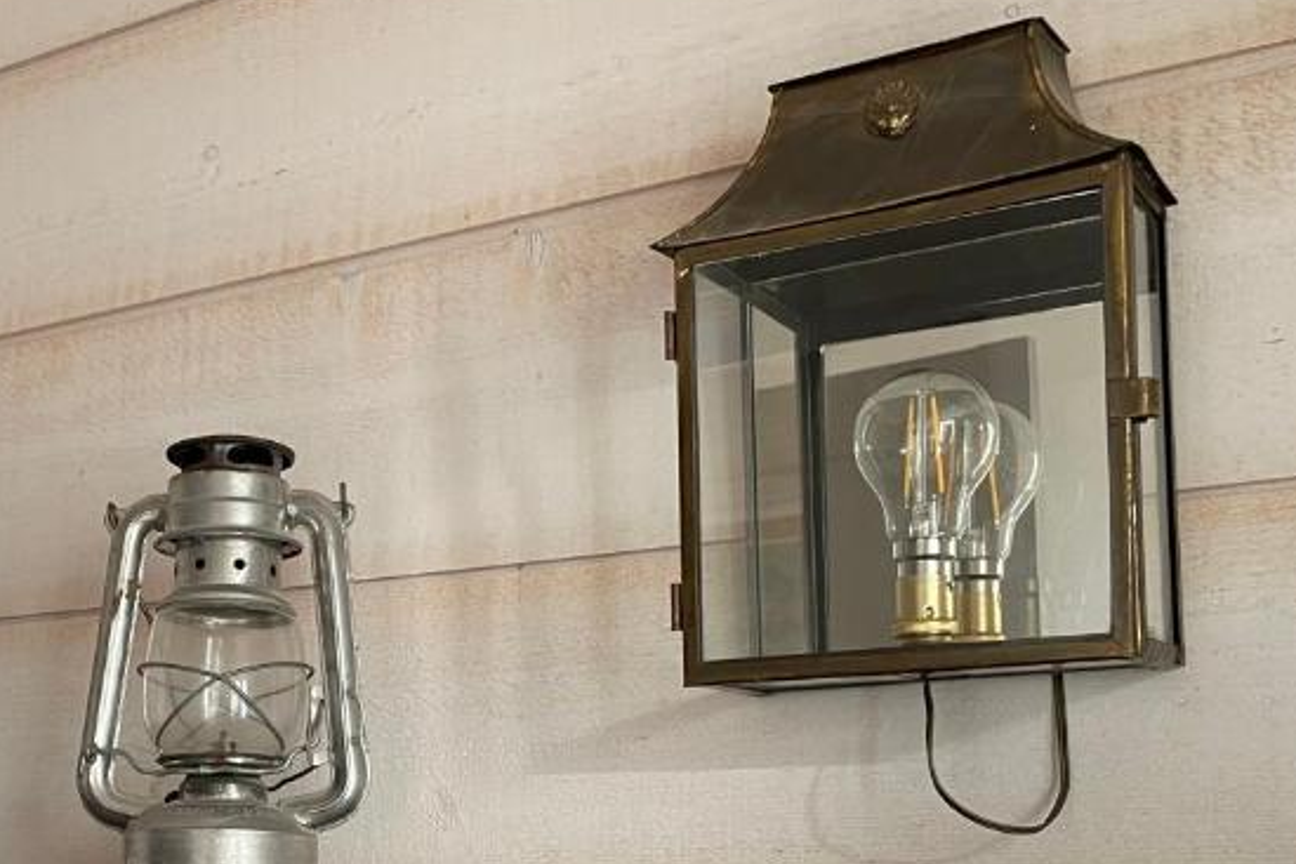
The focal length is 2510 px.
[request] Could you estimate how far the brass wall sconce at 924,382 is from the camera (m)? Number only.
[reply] 1.22
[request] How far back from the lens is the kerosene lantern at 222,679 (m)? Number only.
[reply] 1.35
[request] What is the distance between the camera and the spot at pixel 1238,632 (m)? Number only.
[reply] 1.19
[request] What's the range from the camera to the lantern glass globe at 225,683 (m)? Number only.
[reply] 1.35
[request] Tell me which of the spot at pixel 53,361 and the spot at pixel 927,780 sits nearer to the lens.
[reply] spot at pixel 927,780
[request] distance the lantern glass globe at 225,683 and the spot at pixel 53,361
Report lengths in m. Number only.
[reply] 0.37
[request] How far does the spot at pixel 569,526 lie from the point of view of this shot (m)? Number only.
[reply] 1.38
